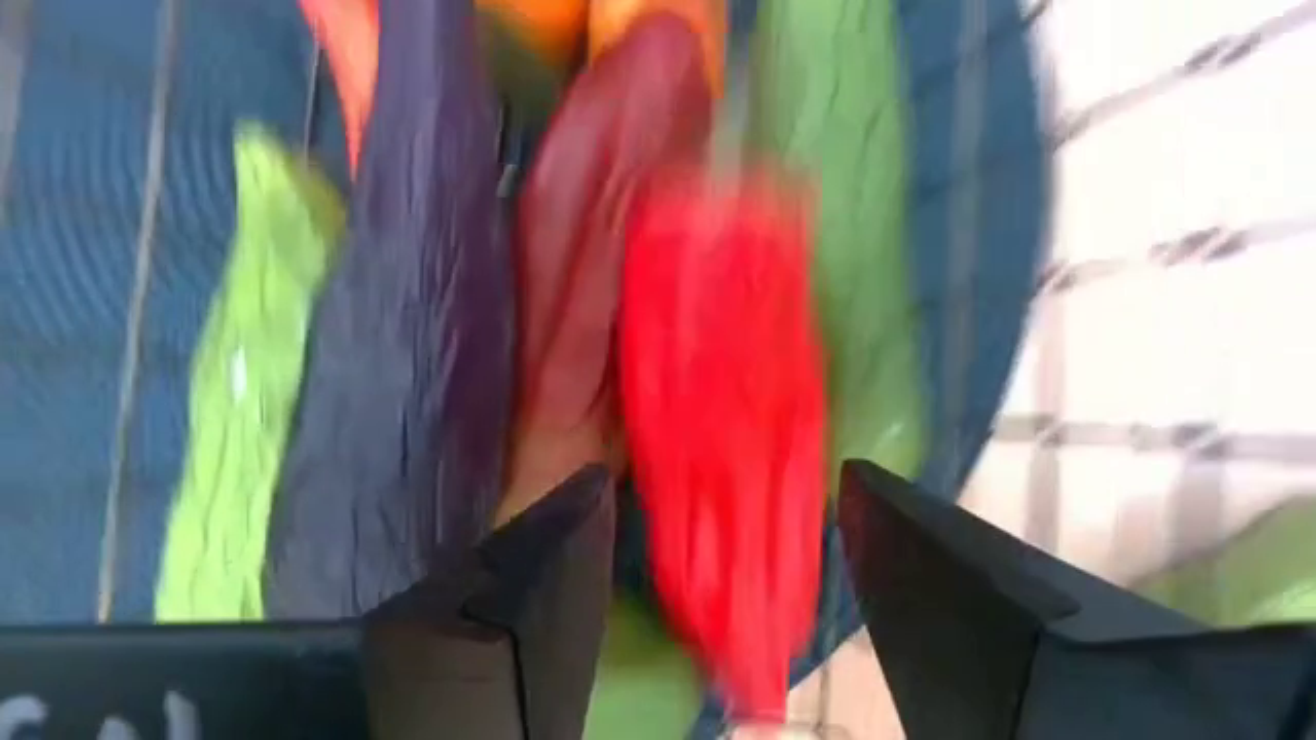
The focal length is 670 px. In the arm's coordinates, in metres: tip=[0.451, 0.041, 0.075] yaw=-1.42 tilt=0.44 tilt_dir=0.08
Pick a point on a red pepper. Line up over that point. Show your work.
Red pepper: pixel (718, 442)
Where the gripper would land: (725, 492)
Error right in the image ≈ -0.001 m
Error up in the image ≈ 0.008 m
Image right, in the arm's axes = (cos(yaw), sin(yaw)) = (cos(-1.42), sin(-1.42)) = (0.150, -0.989)
Image up, in the arm's axes = (-sin(yaw), cos(yaw)) = (0.989, 0.150)
Move = error right × image right + error up × image up = -0.001 × (0.150, -0.989) + 0.008 × (0.989, 0.150) = (0.008, 0.002) m
Goal = tip + move = (0.451, 0.041) + (0.008, 0.002) = (0.459, 0.043) m
Length of the move = √(0.008² + 0.002²) = 0.008 m
Lined up before moving (within 0.02 m)? 0.008 < 0.02, so yes
